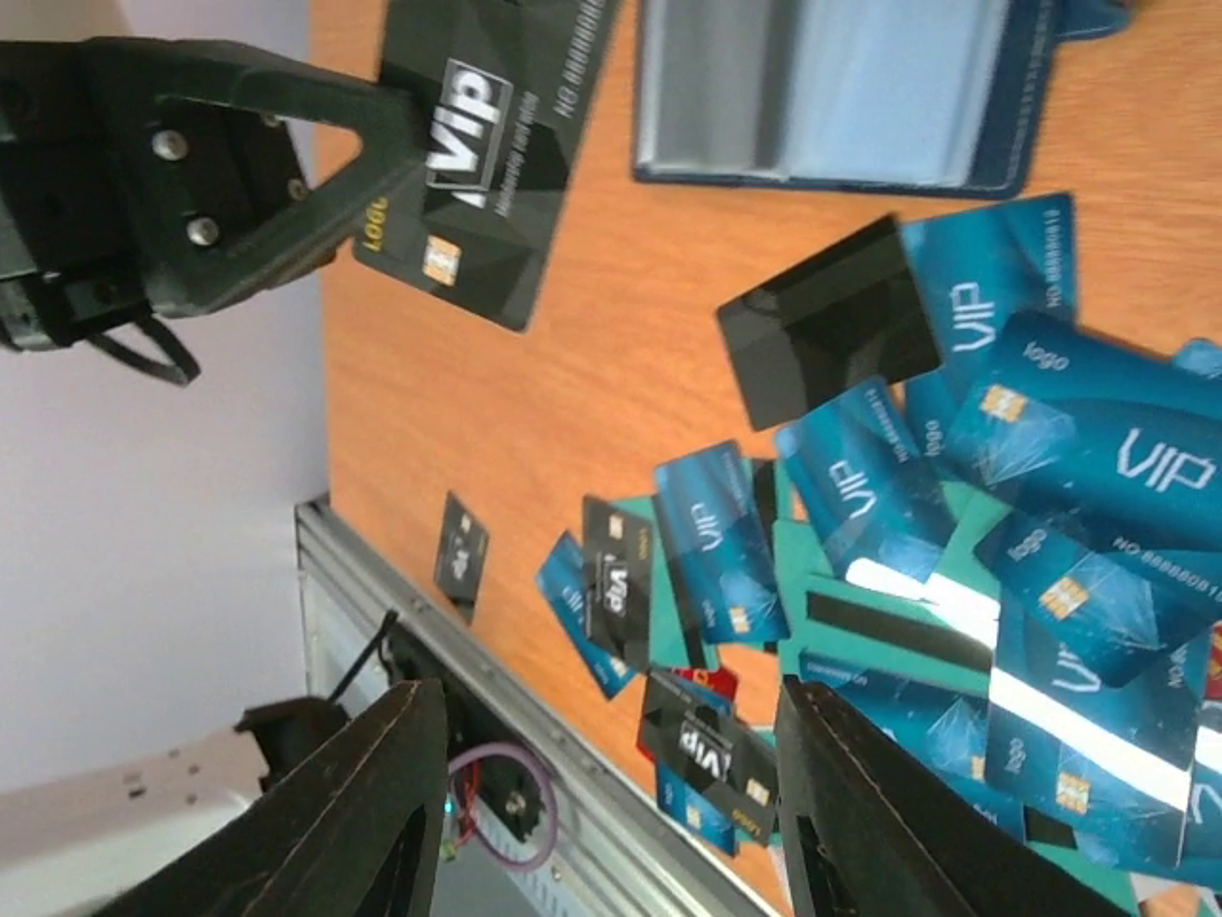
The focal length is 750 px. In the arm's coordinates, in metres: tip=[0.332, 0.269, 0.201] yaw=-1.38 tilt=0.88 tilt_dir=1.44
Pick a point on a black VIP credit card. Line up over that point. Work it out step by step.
Black VIP credit card: pixel (478, 165)
Where the gripper would land: (1094, 486)
Offset right in the image: about -0.098 m
Offset up in the image: about 0.084 m
Image right, in the arm's axes = (cos(yaw), sin(yaw)) = (cos(-1.38), sin(-1.38)) = (0.190, -0.982)
Image up, in the arm's axes = (-sin(yaw), cos(yaw)) = (0.982, 0.190)
Move = offset right * image right + offset up * image up = -0.098 * (0.190, -0.982) + 0.084 * (0.982, 0.190) = (0.064, 0.112) m
New position = tip + move = (0.332, 0.269) + (0.064, 0.112) = (0.396, 0.381) m
Distance to move = sqrt(0.064^2 + 0.112^2) = 0.129 m
Lined up already (within 0.02 m)? 0.129 >= 0.02, so no
